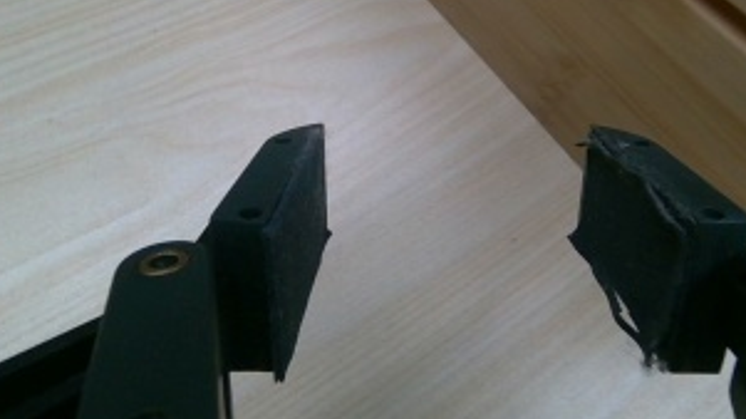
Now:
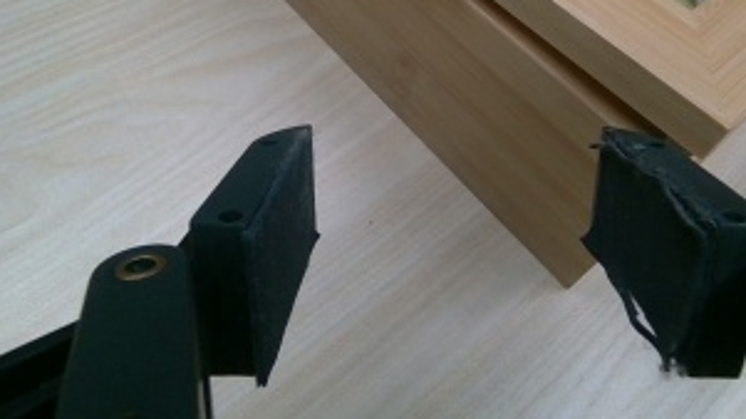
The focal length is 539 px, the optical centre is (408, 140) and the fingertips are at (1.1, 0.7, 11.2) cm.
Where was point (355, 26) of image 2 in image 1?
[507, 18]
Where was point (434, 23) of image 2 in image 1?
[631, 25]
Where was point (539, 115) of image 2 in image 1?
out of view
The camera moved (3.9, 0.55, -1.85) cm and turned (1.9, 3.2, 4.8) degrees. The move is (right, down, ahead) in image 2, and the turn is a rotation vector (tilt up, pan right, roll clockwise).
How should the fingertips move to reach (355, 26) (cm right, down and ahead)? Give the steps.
In image 1: (507, 18)
Lens distortion: small
With the camera's turn undone = (507, 18) rotated by (-1.9, -3.2, -4.8) degrees = (466, 31)
Disparity in x = 466 − 355 = 111 px
Pixels from centre = 466 − 408 = 58 px
Depth = (focal length × move right − pixels from centre × move ahead) ÷ disparity = (539 × 3.9 − 58 × (-1.85)) ÷ 111 = (2102.1 − (-107.3)) ÷ 111 = 2209.4 ÷ 111 = 19.9 cm
Right of the camera = (x − centre x) × depth ÷ focal length = (355 − 408) × 19.9 ÷ 539 = -2.0 cm
Down from the camera = (y − centre y) × depth ÷ focal length = (26 − 140) × 19.9 ÷ 539 = -4.2 cm
From the fingertips = (right, down, depth) − fingertips = (-2.0, -4.2, 19.9) − (1.1, 0.7, 11.2) = (-3.1, -4.9, 8.7) cm
Between the fingers? no
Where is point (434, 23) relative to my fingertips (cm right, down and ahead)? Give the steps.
In image 1: (631, 25)
Lens distortion: small
With the camera's turn undone = (631, 25) rotated by (-1.9, -3.2, -4.8) degrees = (586, 29)
Disparity in x = 586 − 434 = 152 px
Pixels from centre = 586 − 408 = 178 px
Depth = (focal length × move right − pixels from centre × move ahead) ÷ disparity = (539 × 3.9 − 178 × (-1.85)) ÷ 152 = (2102.1 − (-329.3)) ÷ 152 = 2431.4 ÷ 152 = 16.0 cm
Right of the camera = (x − centre x) × depth ÷ focal length = (434 − 408) × 16.0 ÷ 539 = 0.8 cm
Down from the camera = (y − centre y) × depth ÷ focal length = (23 − 140) × 16.0 ÷ 539 = -3.5 cm
From the fingertips = (right, down, depth) − fingertips = (0.8, -3.5, 16.0) − (1.1, 0.7, 11.2) = (-0.3, -4.2, 4.8) cm
Between the fingers? no
